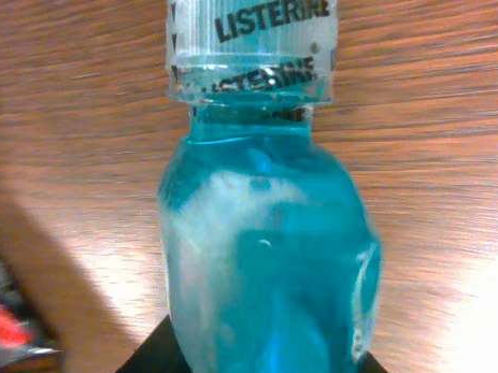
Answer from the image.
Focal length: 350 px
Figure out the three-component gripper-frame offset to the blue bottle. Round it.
Right by 0 cm, then up by 4 cm, then back by 2 cm
